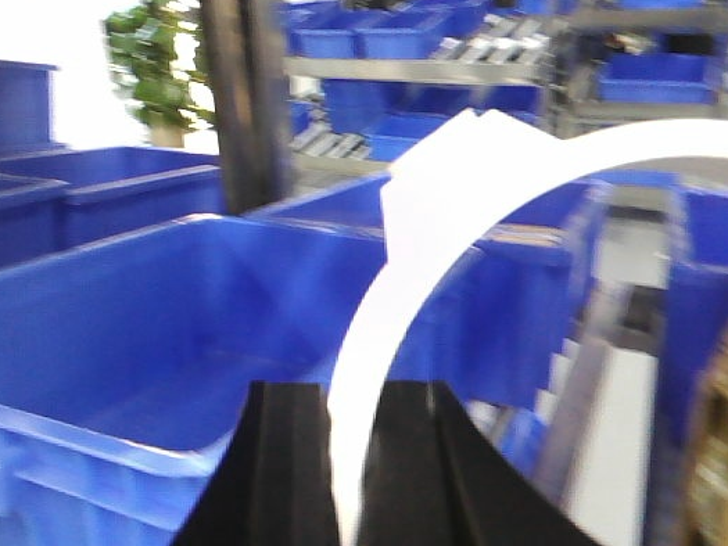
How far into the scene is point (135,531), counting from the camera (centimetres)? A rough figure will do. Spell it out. thirty centimetres
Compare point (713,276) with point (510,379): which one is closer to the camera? point (713,276)
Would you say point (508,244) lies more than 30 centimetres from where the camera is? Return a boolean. true
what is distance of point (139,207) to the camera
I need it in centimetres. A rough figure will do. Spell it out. ninety-three centimetres
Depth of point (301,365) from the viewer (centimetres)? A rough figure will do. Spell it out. seventy-three centimetres
